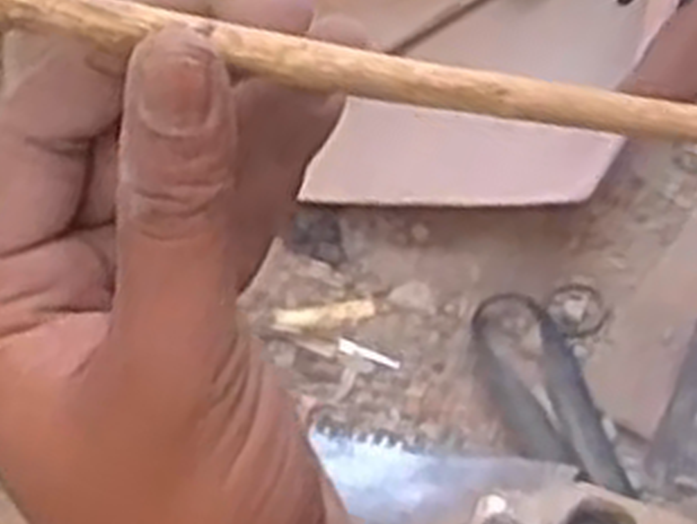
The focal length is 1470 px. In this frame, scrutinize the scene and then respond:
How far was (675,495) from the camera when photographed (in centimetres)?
80.2

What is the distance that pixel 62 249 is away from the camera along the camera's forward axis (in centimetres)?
28.4

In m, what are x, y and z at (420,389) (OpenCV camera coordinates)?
(0.042, 0.074, 0.854)

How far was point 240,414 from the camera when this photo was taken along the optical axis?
0.27 metres

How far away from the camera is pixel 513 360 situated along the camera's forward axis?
87.7 cm

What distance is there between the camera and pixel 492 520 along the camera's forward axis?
0.77 m

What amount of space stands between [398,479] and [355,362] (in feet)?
0.31

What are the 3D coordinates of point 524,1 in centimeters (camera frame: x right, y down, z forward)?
(11.6, -17.1, 95.9)

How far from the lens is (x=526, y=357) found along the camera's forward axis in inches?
34.35

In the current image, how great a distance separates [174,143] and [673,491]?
1.986 feet

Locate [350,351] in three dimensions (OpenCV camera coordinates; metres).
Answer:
(0.001, 0.052, 0.866)

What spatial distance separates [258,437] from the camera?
26.7cm

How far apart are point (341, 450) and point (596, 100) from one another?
533mm

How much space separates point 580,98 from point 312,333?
0.60 metres

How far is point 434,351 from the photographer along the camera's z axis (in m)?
0.87

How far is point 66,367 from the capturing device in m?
0.27
